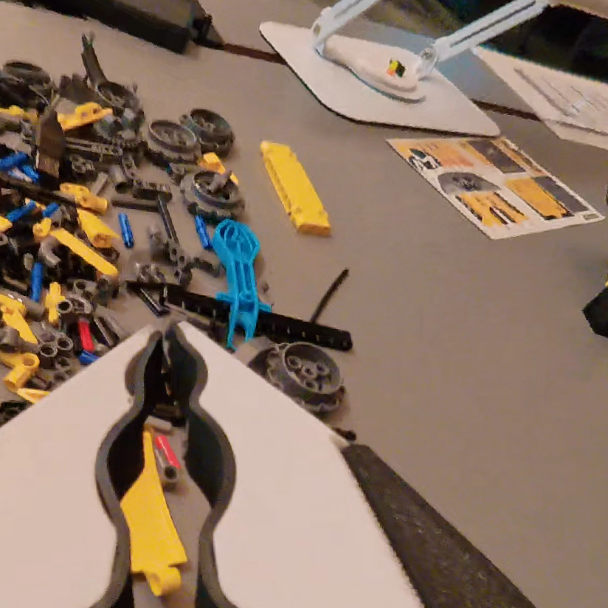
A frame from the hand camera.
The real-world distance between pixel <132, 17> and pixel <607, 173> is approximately 20.4 in.
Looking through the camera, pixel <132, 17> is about 18.9 in away.
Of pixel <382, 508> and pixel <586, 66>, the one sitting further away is pixel <586, 66>.
